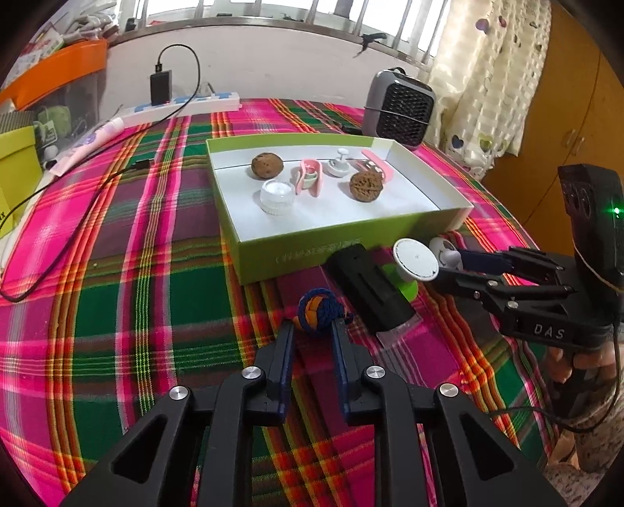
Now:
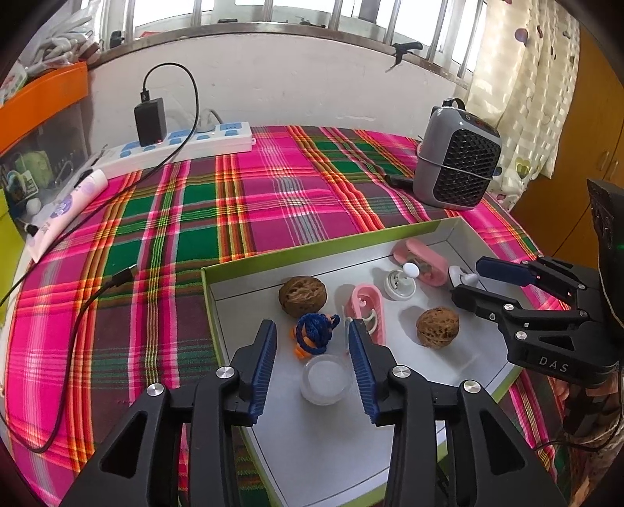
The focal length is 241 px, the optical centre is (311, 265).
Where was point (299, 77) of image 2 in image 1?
[279, 61]
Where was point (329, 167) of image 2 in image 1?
[297, 120]
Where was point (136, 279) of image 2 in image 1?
[152, 167]
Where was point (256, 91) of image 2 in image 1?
[244, 72]
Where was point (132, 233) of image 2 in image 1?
[148, 149]
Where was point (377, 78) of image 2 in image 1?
[346, 63]
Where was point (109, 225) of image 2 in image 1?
[128, 148]
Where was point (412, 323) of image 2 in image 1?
[348, 189]
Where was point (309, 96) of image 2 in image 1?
[287, 77]
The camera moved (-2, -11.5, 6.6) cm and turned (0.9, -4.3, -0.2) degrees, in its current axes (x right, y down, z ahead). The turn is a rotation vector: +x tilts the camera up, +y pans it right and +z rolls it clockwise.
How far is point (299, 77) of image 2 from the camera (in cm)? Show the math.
In image 1: (279, 61)
Lens distortion: too large to triangulate
Depth ≈ 38.2 cm
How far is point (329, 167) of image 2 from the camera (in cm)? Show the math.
In image 1: (297, 120)
Lens distortion: too large to triangulate
Depth ≈ 30.3 cm
